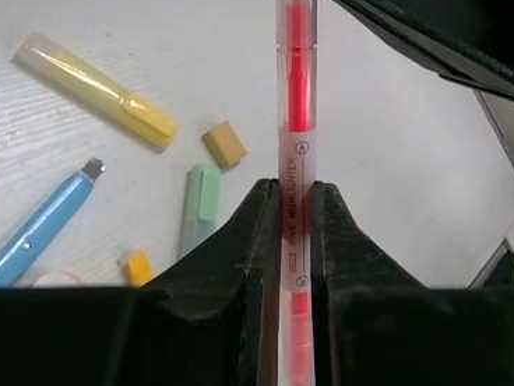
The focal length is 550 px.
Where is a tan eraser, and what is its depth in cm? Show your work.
Pixel: (226, 148)
Endpoints: (213, 127), (236, 164)
Size in the image = √((236 − 213)² + (164 − 127)²) = 44 px
True size ≈ 3.4 cm
Distance from the camera = focal length × true size / size in the image = 550 × 3.4 / 44 = 42.5 cm
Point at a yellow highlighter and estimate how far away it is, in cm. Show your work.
Pixel: (41, 53)
Endpoints: (23, 43), (172, 137)
Size in the image = √((172 − 23)² + (137 − 43)²) = 176 px
True size ≈ 11.6 cm
Distance from the camera = focal length × true size / size in the image = 550 × 11.6 / 176 = 36.2 cm
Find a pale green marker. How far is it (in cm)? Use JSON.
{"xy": [201, 193], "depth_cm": 40.3}
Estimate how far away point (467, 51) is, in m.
0.144
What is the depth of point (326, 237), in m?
0.100
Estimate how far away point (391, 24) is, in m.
0.141
